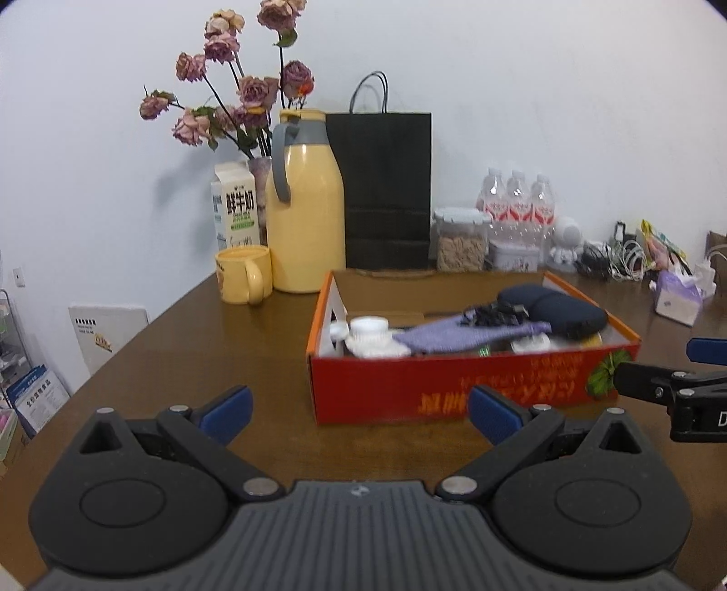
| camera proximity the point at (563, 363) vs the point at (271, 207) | The point at (563, 363). |
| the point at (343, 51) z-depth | 633 mm. |
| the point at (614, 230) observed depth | 745 mm. |
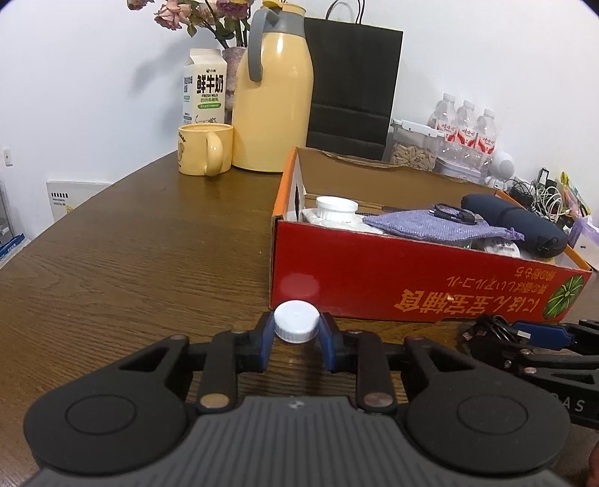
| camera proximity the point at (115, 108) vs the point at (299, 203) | The point at (299, 203). |
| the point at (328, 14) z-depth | 491 mm. |
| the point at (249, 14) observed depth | 397 mm. |
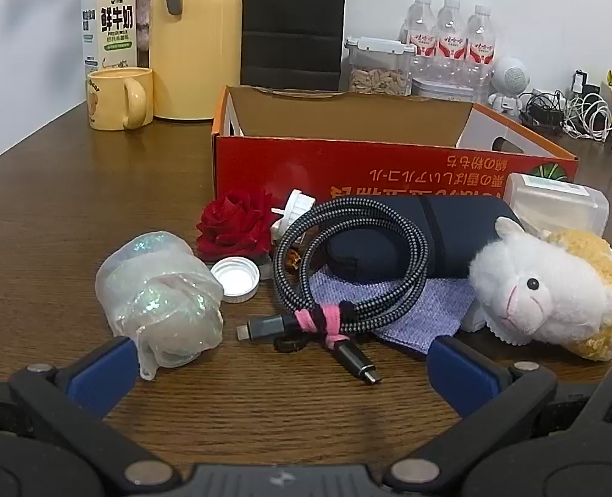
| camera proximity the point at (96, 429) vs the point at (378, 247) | The point at (96, 429). |
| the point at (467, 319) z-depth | 261 mm. |
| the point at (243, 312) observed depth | 267 mm. |
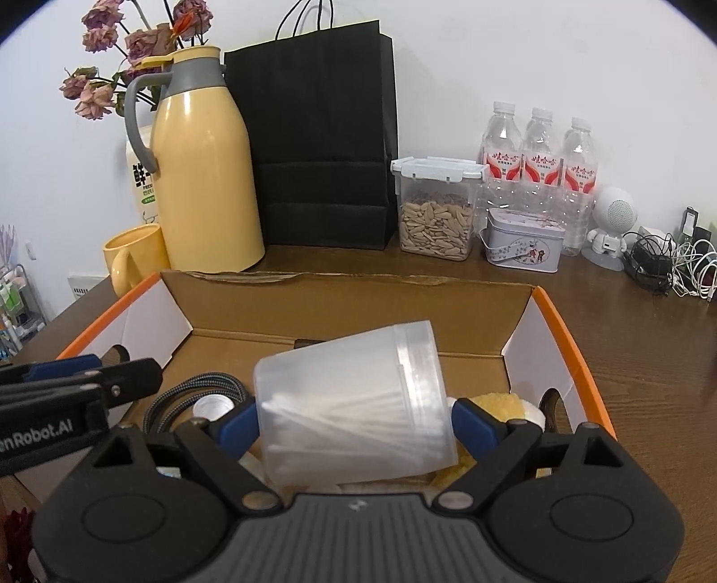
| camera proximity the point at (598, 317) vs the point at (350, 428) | The point at (350, 428). |
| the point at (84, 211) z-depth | 728 mm. |
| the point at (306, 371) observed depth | 125 mm. |
